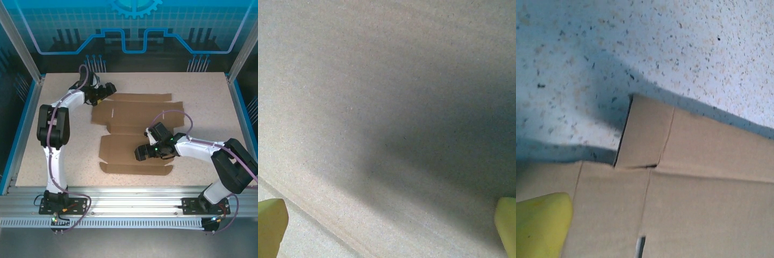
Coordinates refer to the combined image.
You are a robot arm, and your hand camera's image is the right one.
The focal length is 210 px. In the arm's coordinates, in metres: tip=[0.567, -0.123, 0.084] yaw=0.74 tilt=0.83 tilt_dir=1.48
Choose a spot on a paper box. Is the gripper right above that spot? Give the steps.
Paper box: at (715, 161)
Where the gripper would land: (618, 182)
Gap right in the picture ≈ 0.093 m
Gap up in the picture ≈ 0.008 m
Picture right, in the arm's axes = (cos(yaw), sin(yaw)) = (cos(0.74), sin(0.74)) = (0.738, 0.674)
Picture up, in the arm's axes = (-sin(yaw), cos(yaw)) = (-0.674, 0.738)
Move = gap right · picture right + gap up · picture up = 0.093 · (0.738, 0.674) + 0.008 · (-0.674, 0.738) = (0.063, 0.069) m
New position = tip + move = (0.567, -0.123) + (0.063, 0.069) = (0.630, -0.054) m
Distance to move = √(0.063² + 0.069²) = 0.093 m
Lined up (within 0.02 m)? 0.093 ≥ 0.02, so no
